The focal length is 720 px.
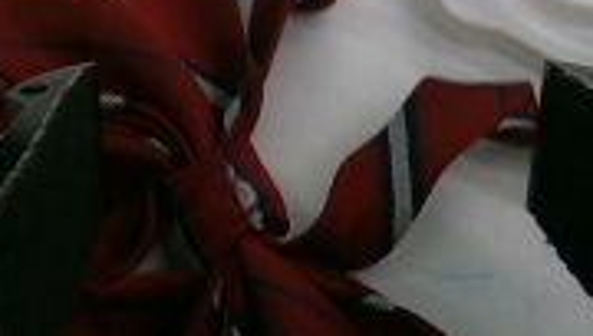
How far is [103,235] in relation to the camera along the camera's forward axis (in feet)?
0.323

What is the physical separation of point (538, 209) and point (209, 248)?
0.044 m

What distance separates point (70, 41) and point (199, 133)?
2.5 centimetres

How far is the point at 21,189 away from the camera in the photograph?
6.5 centimetres

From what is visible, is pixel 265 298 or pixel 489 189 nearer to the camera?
pixel 265 298

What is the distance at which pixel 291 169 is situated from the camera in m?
0.129

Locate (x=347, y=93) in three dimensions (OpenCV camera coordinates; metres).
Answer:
(0.009, -0.014, 0.137)

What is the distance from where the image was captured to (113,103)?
0.334ft

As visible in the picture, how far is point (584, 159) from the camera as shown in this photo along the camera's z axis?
0.087 meters

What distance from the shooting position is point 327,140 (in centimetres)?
13.3

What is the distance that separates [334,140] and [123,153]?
0.046 m

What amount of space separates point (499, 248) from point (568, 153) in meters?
0.040

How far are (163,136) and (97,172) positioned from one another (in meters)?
0.013

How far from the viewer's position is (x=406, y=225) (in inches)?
4.57

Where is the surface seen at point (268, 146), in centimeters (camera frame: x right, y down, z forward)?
(-0.5, -0.4, 13.0)

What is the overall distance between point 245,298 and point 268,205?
0.054 feet

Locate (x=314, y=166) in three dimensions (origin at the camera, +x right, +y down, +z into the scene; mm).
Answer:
(3, -1, 130)

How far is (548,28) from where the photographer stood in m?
0.143

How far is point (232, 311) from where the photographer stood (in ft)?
0.293
